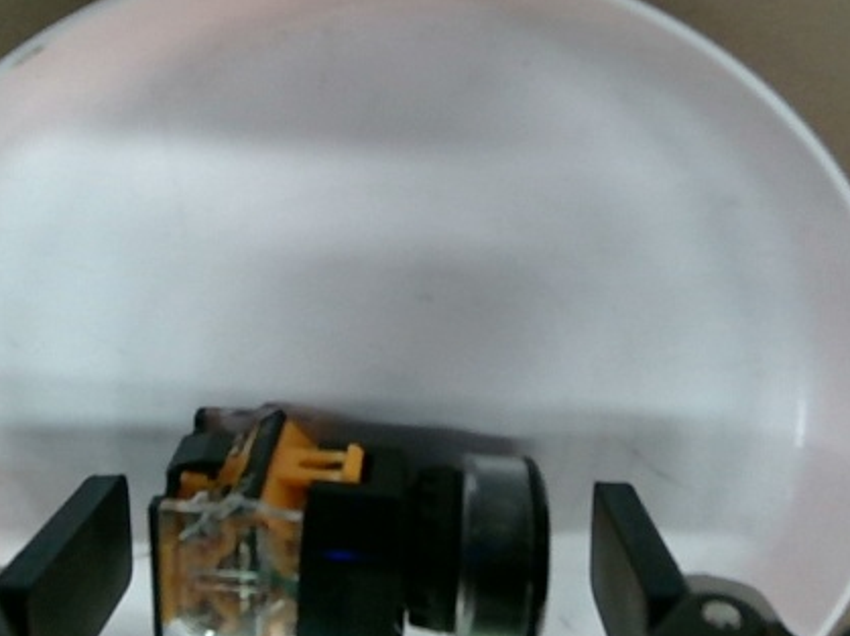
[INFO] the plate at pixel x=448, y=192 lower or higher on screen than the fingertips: higher
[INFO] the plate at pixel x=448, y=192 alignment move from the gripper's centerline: right by 0.02 m / up by 0.07 m
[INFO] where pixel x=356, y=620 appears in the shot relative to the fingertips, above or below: below
